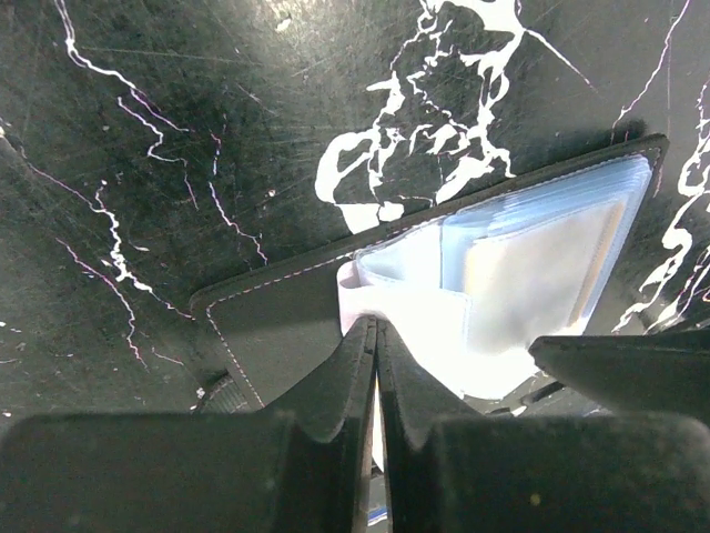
Looking at this photo, would you say the spot at (643, 33) is nearer to the camera than the spot at (472, 324)?
1) Yes 2) No
1
Estimate the true distance between the spot at (188, 244) and the spot at (198, 374).
1) 5.5cm 2) 7.9cm
1
Depth-wise, which is further back, the spot at (22, 352) or the spot at (198, 374)?
1) the spot at (198, 374) 2) the spot at (22, 352)
1
From the camera, how far is the spot at (188, 244)?
1) 12.0cm 2) 5.7cm
1
how about the spot at (20, 334), is it farther than 30cm from the camera
1) No 2) Yes
1
Estimate the distance between the camera and the spot at (18, 41).
1) 1.1cm 2) 8.0cm 3) 4.1cm 4) 2.1cm
2
